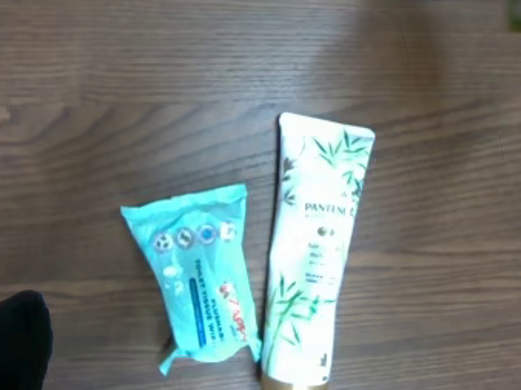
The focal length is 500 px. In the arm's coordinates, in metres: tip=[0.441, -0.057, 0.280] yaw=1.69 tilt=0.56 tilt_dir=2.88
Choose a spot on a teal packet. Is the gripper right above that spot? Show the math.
Teal packet: at (187, 227)
Where the gripper would land: (217, 212)
Offset right in the picture ≈ -0.021 m
Offset up in the picture ≈ -0.011 m
Picture right, in the arm's axes = (cos(yaw), sin(yaw)) = (cos(1.69), sin(1.69)) = (-0.119, 0.993)
Picture up, in the arm's axes = (-sin(yaw), cos(yaw)) = (-0.993, -0.119)
Move = offset right · picture right + offset up · picture up = -0.021 · (-0.119, 0.993) + (-0.011) · (-0.993, -0.119) = (0.013, -0.020) m
New position = tip + move = (0.441, -0.057) + (0.013, -0.020) = (0.454, -0.077) m
Length of the move = √(0.013² + (-0.020)²) = 0.024 m
Lined up (within 0.02 m)? 0.024 ≥ 0.02, so no
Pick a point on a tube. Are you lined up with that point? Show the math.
Tube: at (324, 147)
Where the gripper would land: (217, 212)
Offset right in the picture ≈ 0.076 m
Offset up in the picture ≈ 0.047 m
Picture right, in the arm's axes = (cos(yaw), sin(yaw)) = (cos(1.69), sin(1.69)) = (-0.119, 0.993)
Picture up, in the arm's axes = (-sin(yaw), cos(yaw)) = (-0.993, -0.119)
Move = offset right · picture right + offset up · picture up = 0.076 · (-0.119, 0.993) + 0.047 · (-0.993, -0.119) = (-0.056, 0.070) m
New position = tip + move = (0.441, -0.057) + (-0.056, 0.070) = (0.385, 0.013) m
Length of the move = √((-0.056)² + 0.070²) = 0.090 m
Lined up (within 0.02 m)? 0.090 ≥ 0.02, so no
